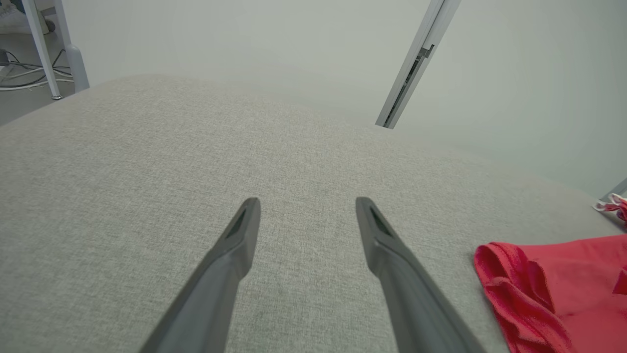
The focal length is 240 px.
Is it the point at [331, 177] or the point at [470, 55] that's closer to the camera?
The point at [331, 177].

Report the depth value at the point at [47, 254].
139 mm.

In three-dimensional space, how far apart are the point at [47, 254] and the point at [435, 155]?
452 mm.

How far away from the viewer does the point at [135, 60] sit?
725 mm.

In three-dimensional space, how far apart are the point at [470, 55] and the point at [331, 177]?
687 mm.

